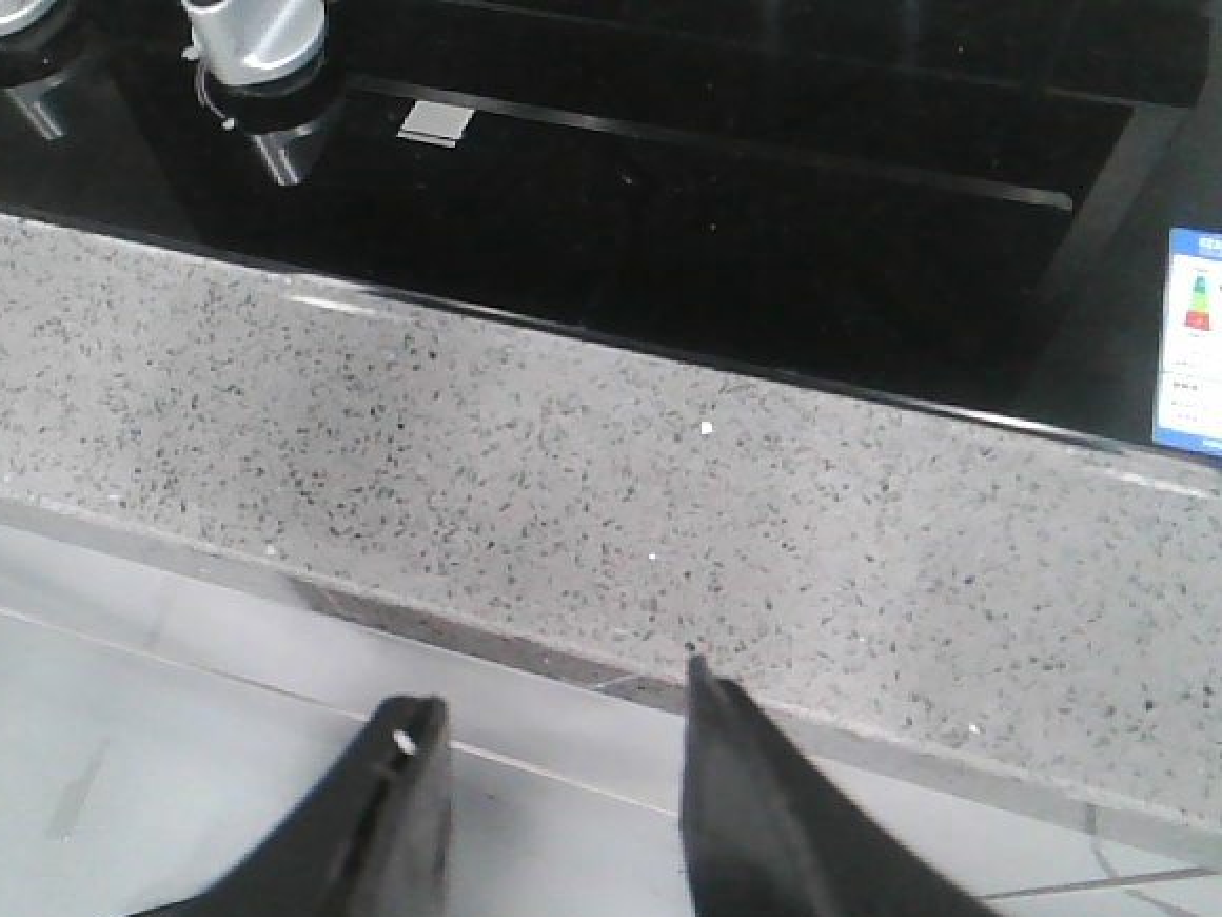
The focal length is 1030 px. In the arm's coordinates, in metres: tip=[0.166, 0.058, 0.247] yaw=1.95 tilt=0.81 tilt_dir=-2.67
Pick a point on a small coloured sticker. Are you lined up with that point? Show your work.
Small coloured sticker: pixel (1193, 336)
Where the gripper would land, going straight down: (625, 875)
Offset right in the image: about 0.152 m
Offset up in the image: about 0.125 m
Image right, in the arm's axes = (cos(yaw), sin(yaw)) = (cos(1.95), sin(1.95)) = (-0.370, 0.929)
Image up, in the arm's axes = (-sin(yaw), cos(yaw)) = (-0.929, -0.370)
Move = offset right * image right + offset up * image up = 0.152 * (-0.370, 0.929) + 0.125 * (-0.929, -0.370) = (-0.172, 0.095) m
Goal = tip + move = (0.166, 0.058) + (-0.172, 0.095) = (-0.006, 0.153) m
Distance to move = sqrt((-0.172)^2 + 0.095^2) = 0.196 m
Lined up (within 0.02 m)? 0.196 >= 0.02, so no
